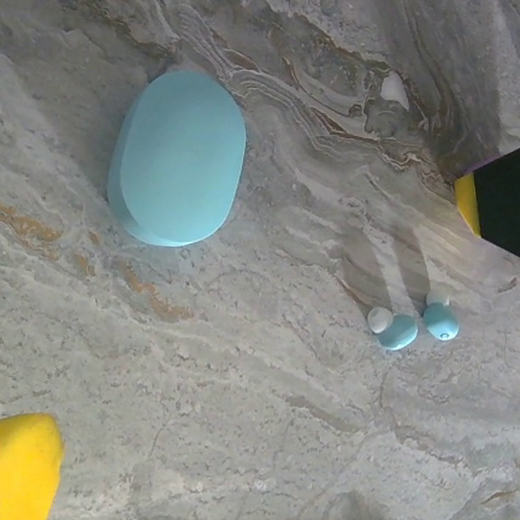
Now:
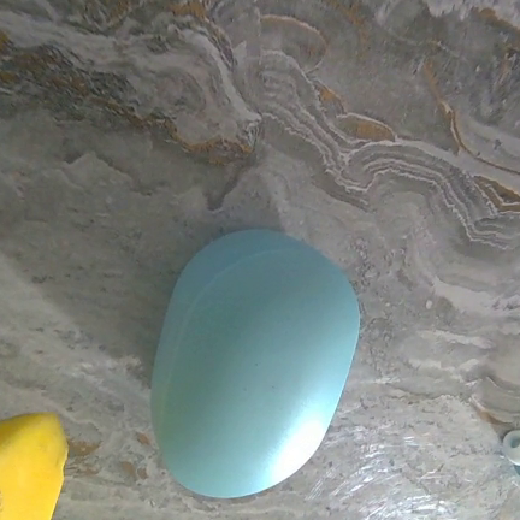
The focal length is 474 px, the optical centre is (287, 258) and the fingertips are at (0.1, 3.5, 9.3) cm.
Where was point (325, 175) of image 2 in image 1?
[219, 81]
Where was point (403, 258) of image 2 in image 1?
[273, 148]
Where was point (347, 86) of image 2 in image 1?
[228, 34]
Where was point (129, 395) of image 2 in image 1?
[87, 198]
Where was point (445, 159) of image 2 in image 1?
[291, 91]
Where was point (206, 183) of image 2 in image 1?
[147, 66]
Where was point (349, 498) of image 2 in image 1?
[254, 344]
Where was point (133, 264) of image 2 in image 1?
[98, 103]
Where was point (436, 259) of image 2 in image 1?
[294, 155]
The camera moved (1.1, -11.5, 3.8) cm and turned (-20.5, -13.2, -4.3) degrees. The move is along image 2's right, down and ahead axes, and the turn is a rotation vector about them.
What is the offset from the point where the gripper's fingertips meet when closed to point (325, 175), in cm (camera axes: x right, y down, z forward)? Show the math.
Match in image 1: (219, 81)
Lens distortion: small
Without the rotation = (219, 81) rotated by (20.5, 13.2, 4.3) degrees = (351, -154)
Parallax in y = -154 - 175 = -329 px
Pixels from centre = -154 - 258 = -412 px
Depth = (focal length * move down - pixels from centre * move ahead) / parallax = (474 * (-11.5) - (-412) * 3.8) / (-329) = (-5451 - (-1565.6)) / (-329) = -3885.4 / (-329) = 11.8 cm
Right of the camera = (x - centre x) * depth / focal length = (325 - 287) * 11.8 / 474 = 0.9 cm
Down from the camera = (y - centre y) * depth / focal length = (175 - 258) * 11.8 / 474 = -2.1 cm
From the fingertips = (right, down, depth) - fingertips = (0.9, -2.1, 11.8) - (0.1, 3.5, 9.3) = (0.8, -5.6, 2.5) cm
Between the fingers? no
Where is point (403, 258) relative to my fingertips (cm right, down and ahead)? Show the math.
Match in image 1: (273, 148)
Lens distortion: small
Without the rotation = (273, 148) rotated by (20.5, 13.2, 4.3) degrees = (409, -59)
Parallax in y = -59 - 258 = -317 px
Pixels from centre = -59 - 258 = -317 px
Depth = (focal length * move down - pixels from centre * move ahead) / parallax = (474 * (-11.5) - (-317) * 3.8) / (-317) = (-5451 - (-1204.6)) / (-317) = -4246.4 / (-317) = 13.4 cm
Right of the camera = (x - centre x) * depth / focal length = (403 - 287) * 13.4 / 474 = 3.3 cm
Down from the camera = (y - centre y) * depth / focal length = (258 - 258) * 13.4 / 474 = 0.0 cm
From the fingertips = (right, down, depth) - fingertips = (3.3, 0.0, 13.4) - (0.1, 3.5, 9.3) = (3.2, -3.5, 4.1) cm
Between the fingers? no
